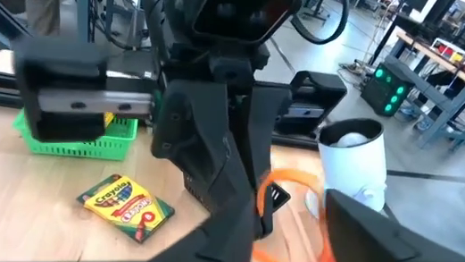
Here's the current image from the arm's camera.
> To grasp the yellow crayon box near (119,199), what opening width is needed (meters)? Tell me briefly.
The yellow crayon box near (119,199) is roughly 0.069 m across.
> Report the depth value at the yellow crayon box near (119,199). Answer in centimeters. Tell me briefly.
The depth of the yellow crayon box near (119,199) is 41.1 cm.
